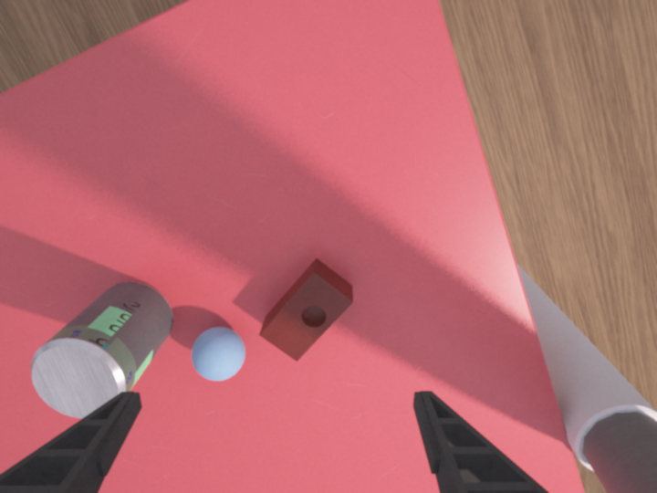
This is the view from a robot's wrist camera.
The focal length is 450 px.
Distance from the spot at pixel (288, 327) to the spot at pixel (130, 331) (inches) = 5 inches
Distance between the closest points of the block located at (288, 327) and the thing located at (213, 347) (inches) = 1 inch
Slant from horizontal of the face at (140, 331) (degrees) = 90 deg
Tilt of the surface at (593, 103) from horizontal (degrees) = 0 deg
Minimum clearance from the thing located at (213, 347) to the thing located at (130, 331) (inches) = 1 inch
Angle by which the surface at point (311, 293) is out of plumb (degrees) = 90 deg
